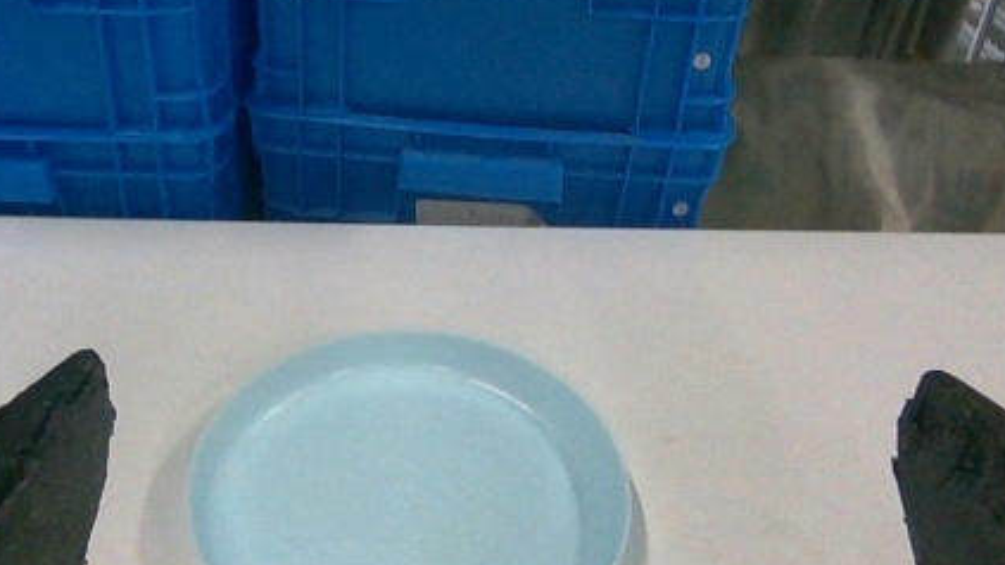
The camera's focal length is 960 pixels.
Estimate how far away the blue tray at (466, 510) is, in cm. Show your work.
Actual size ≈ 18.1 cm
Edges: (191, 510), (633, 510)
Size in pixels = 633 - 191 = 442 px
Distance from the camera = focal length × actual size / size in pixels = 960 × 18.1 / 442 = 39.3 cm
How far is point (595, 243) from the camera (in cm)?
58.9
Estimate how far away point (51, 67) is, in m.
0.56
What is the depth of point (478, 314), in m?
0.53
